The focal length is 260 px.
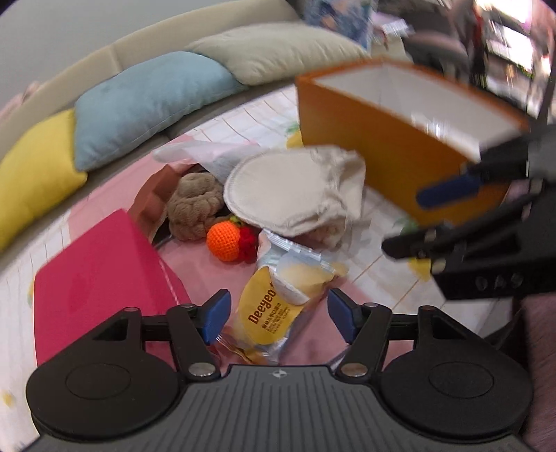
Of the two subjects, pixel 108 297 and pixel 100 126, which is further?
pixel 100 126

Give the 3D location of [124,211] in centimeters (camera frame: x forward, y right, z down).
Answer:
(18.1, -12.3, -1.6)

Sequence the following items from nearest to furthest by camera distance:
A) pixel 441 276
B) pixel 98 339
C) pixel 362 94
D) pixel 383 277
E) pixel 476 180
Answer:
pixel 98 339 → pixel 441 276 → pixel 476 180 → pixel 383 277 → pixel 362 94

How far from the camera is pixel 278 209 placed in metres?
0.273

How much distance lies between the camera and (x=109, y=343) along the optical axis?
0.062 metres

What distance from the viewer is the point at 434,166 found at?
0.217m

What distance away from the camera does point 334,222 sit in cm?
23.4

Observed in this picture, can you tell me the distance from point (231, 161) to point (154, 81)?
0.386 meters

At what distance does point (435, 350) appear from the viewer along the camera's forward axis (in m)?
0.061

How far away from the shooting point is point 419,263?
247 millimetres

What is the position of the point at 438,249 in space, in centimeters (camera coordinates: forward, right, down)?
(10.5, 7.4, 0.8)

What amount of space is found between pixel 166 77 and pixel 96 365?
629 millimetres

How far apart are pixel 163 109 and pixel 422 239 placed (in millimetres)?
542

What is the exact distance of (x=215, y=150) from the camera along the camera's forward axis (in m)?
0.317

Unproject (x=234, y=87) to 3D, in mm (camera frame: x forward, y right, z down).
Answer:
(542, -106, -340)

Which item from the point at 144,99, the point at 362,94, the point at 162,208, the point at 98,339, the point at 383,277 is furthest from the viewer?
the point at 144,99

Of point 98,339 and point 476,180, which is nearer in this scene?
point 98,339

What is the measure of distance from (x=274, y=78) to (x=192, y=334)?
629mm

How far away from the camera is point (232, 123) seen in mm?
468

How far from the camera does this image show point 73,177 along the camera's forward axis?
1.333ft

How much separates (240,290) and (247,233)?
5.8 cm

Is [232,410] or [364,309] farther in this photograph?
[364,309]

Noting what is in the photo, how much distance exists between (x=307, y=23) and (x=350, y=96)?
0.881 metres
